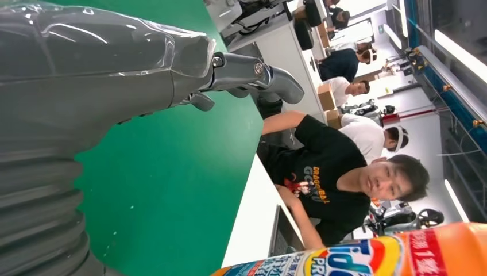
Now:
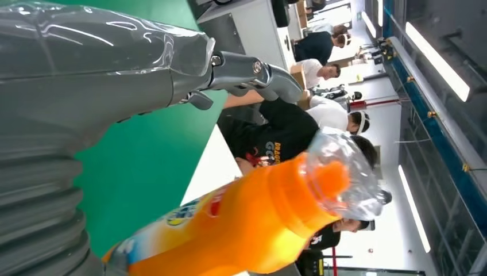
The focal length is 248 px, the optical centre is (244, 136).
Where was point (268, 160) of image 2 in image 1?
[307, 185]
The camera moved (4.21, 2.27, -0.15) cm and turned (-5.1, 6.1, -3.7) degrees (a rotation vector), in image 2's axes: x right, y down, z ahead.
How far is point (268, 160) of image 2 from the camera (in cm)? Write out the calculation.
Same point in image 1: (307, 185)
Lens distortion: small
With the camera's turn undone = (307, 185) rotated by (5.1, -6.1, 3.7) degrees = (276, 165)
Disparity in x = 276 - 268 = 8 px, too small to triangulate
Depth by eye: about 118.5 cm
